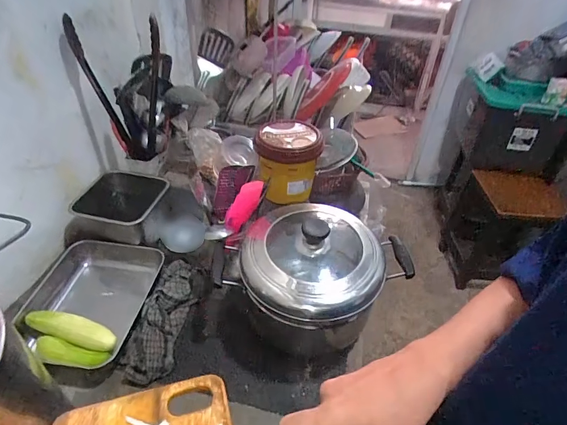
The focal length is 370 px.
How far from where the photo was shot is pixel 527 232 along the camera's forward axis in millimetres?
1878

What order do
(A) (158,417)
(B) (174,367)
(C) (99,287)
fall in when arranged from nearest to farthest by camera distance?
1. (A) (158,417)
2. (B) (174,367)
3. (C) (99,287)

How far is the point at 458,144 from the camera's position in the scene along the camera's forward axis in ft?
6.92

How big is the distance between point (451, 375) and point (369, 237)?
13.12 inches

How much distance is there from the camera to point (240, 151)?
0.78m

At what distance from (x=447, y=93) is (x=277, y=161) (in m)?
1.90

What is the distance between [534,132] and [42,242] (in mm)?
1836

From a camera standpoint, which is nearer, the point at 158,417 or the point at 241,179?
the point at 158,417

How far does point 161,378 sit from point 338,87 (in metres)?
0.96

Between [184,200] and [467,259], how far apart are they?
1.68 metres

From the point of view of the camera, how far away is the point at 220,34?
2.949 feet

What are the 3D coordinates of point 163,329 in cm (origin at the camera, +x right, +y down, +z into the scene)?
(-20.5, 19.9, 63.3)

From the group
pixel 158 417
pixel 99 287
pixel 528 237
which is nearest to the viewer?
pixel 158 417

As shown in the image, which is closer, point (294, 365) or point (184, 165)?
point (294, 365)

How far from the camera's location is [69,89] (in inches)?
28.33

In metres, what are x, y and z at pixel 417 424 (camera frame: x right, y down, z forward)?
(0.106, 0.168, 0.293)

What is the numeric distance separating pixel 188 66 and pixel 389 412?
3.666ft

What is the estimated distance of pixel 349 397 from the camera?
0.30m

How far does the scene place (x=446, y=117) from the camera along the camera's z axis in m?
2.36

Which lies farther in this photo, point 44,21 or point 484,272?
point 484,272

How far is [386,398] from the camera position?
0.985 feet

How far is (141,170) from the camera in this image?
83.0cm

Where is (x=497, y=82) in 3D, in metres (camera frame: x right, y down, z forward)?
(1.004, -0.612, 1.740)
